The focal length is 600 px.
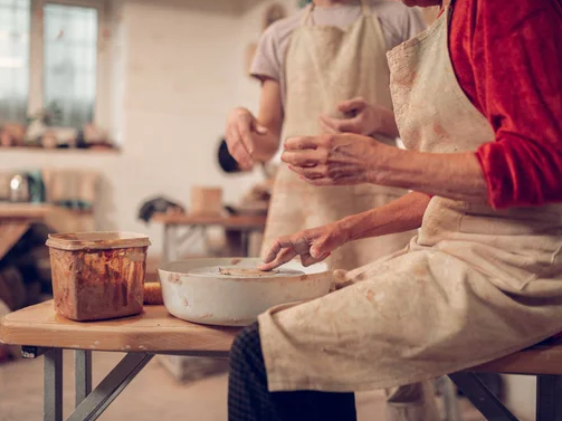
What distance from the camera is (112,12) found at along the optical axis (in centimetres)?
684

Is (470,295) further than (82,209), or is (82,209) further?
(82,209)

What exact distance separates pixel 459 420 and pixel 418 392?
0.78 m

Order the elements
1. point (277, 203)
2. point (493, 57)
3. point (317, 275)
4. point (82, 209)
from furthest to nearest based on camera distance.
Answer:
point (82, 209) > point (277, 203) > point (317, 275) > point (493, 57)

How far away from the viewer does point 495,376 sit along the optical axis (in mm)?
2578

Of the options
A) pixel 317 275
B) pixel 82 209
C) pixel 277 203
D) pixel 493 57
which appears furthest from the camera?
pixel 82 209

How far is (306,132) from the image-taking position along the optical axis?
2.02 m

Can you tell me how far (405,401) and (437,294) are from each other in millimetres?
827

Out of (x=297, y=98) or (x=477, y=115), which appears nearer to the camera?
(x=477, y=115)

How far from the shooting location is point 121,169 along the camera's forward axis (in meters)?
6.56

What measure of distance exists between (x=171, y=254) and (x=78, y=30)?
3.93 meters

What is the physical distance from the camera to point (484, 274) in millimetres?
1030

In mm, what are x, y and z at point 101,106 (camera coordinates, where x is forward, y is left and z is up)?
(6854, 2043, 1180)

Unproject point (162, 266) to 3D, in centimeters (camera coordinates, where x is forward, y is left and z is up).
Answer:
(122, 24, -11)

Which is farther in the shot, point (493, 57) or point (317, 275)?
point (317, 275)

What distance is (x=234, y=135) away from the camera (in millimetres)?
1688

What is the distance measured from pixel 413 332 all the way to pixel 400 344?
3cm

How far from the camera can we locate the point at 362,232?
1.39 meters

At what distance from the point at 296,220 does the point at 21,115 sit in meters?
5.43

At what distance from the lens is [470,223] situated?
1.08m

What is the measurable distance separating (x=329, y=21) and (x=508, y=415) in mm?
1411

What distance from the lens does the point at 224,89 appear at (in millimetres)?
6997

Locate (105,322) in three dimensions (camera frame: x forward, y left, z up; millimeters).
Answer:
(1134, 329, -209)
